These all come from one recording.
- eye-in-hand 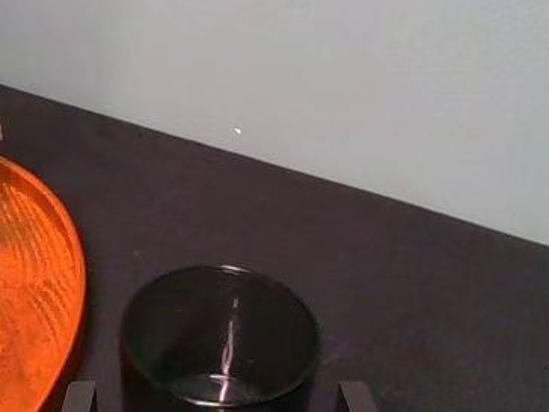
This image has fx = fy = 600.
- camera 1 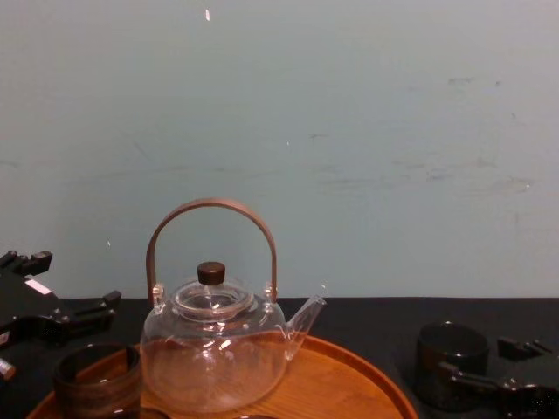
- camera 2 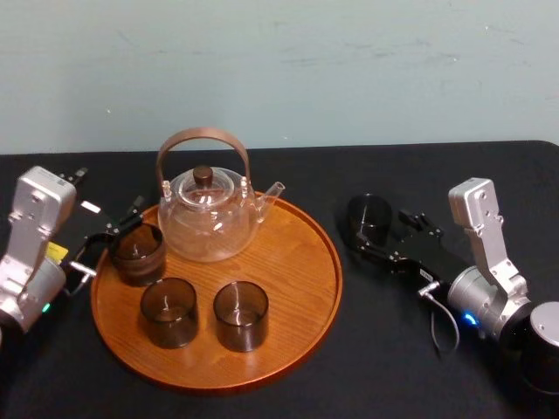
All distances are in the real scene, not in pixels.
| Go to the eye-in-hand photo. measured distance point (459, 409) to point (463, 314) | 6.5 centimetres |
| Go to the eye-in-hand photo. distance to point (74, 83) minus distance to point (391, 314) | 16.9 centimetres |
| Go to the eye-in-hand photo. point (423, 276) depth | 33.5 centimetres |
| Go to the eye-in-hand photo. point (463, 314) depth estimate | 31.2 centimetres |
